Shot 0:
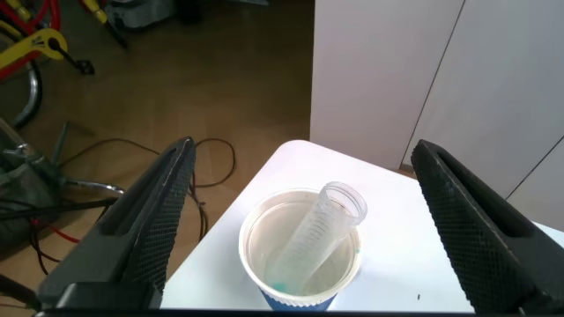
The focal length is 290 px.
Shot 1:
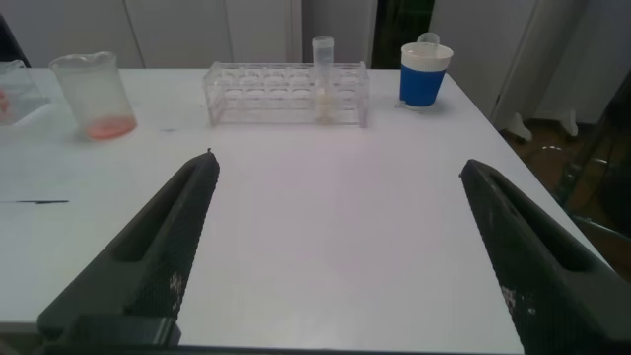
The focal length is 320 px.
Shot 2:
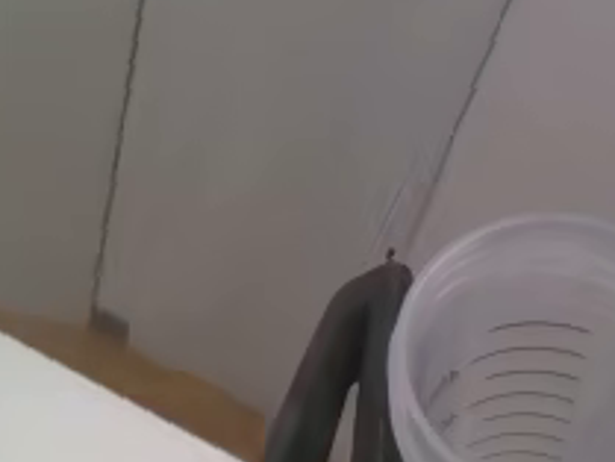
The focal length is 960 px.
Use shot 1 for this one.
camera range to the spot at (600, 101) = 169.1cm.
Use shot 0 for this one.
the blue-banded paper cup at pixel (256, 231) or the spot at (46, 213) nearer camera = The blue-banded paper cup at pixel (256, 231).
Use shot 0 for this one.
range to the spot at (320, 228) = 18.4cm.
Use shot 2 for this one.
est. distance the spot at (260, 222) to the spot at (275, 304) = 11.9cm.
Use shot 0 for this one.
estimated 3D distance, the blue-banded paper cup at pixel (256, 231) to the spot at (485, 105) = 100.5cm.
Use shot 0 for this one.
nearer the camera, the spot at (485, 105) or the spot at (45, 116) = The spot at (485, 105).
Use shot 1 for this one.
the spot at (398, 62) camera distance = 250.9cm.
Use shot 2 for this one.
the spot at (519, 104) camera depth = 98.3cm.
